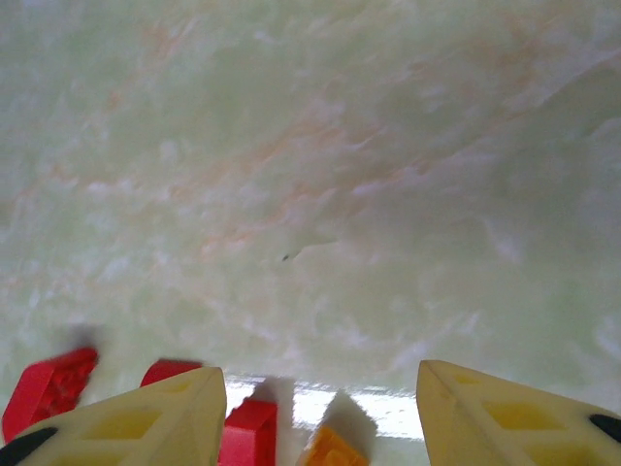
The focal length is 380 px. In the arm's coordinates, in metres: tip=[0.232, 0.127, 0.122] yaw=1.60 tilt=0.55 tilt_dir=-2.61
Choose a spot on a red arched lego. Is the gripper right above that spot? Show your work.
Red arched lego: at (162, 369)
Where the gripper would land: (379, 311)
Offset right in the image ≈ -0.128 m
Offset up in the image ≈ -0.035 m
Image right, in the arm's axes = (cos(yaw), sin(yaw)) = (cos(1.60), sin(1.60)) = (-0.029, 1.000)
Image up, in the arm's axes = (-sin(yaw), cos(yaw)) = (-1.000, -0.029)
Move = offset right * image right + offset up * image up = -0.128 * (-0.029, 1.000) + (-0.035) * (-1.000, -0.029) = (0.039, -0.127) m
Goal = tip + move = (0.232, 0.127) + (0.039, -0.127) = (0.271, 0.000) m
Length of the move = sqrt(0.039^2 + (-0.127)^2) = 0.133 m
Lined up (within 0.02 m)? 0.133 >= 0.02, so no
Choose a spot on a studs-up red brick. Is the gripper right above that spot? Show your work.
Studs-up red brick: at (248, 437)
Where the gripper would land: (379, 311)
Offset right in the image ≈ -0.061 m
Offset up in the image ≈ -0.057 m
Image right, in the arm's axes = (cos(yaw), sin(yaw)) = (cos(1.60), sin(1.60)) = (-0.029, 1.000)
Image up, in the arm's axes = (-sin(yaw), cos(yaw)) = (-1.000, -0.029)
Move = offset right * image right + offset up * image up = -0.061 * (-0.029, 1.000) + (-0.057) * (-1.000, -0.029) = (0.059, -0.059) m
Goal = tip + move = (0.232, 0.127) + (0.059, -0.059) = (0.291, 0.068) m
Length of the move = sqrt(0.059^2 + (-0.059)^2) = 0.083 m
Lined up (within 0.02 m)? 0.083 >= 0.02, so no
